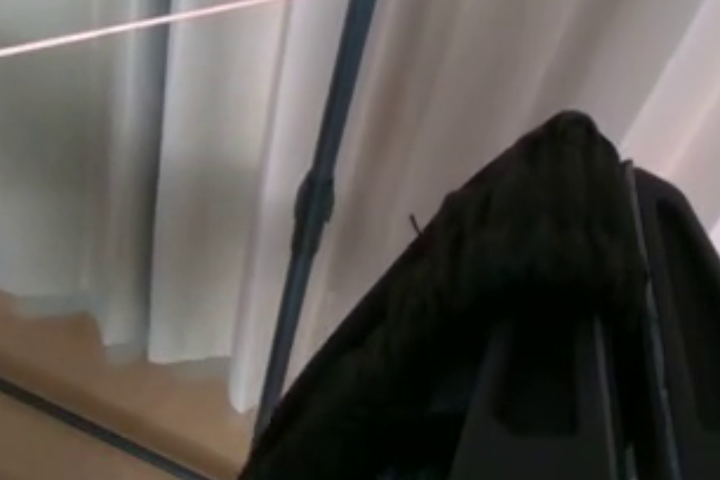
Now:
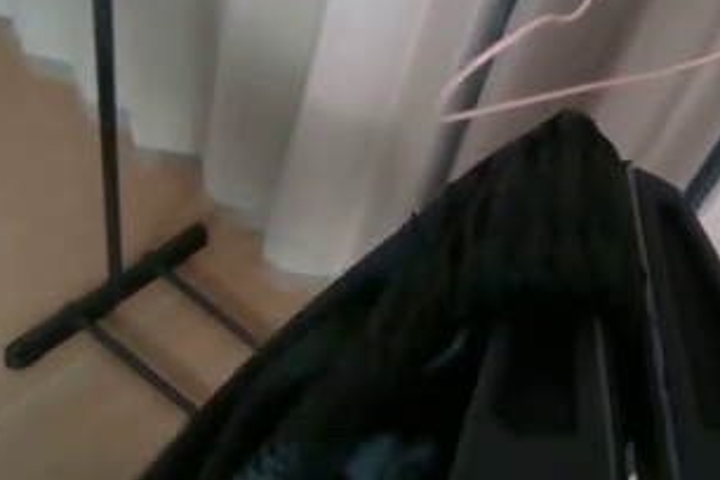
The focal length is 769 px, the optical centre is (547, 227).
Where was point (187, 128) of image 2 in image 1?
out of view
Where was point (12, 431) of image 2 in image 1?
out of view
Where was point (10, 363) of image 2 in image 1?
out of view
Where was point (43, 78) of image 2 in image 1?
out of view
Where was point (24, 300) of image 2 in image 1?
out of view
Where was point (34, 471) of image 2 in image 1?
out of view
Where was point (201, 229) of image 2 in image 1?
out of view
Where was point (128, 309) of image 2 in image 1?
out of view
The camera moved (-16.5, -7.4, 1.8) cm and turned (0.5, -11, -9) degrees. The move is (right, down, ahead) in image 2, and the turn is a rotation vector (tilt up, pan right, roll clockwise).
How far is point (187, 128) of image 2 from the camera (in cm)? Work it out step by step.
Match in image 1: out of view, so can't triangulate
Estimated depth ≈ 153.3 cm
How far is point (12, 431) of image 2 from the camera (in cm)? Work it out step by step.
Match in image 1: out of view, so can't triangulate
Estimated depth ≈ 117.7 cm
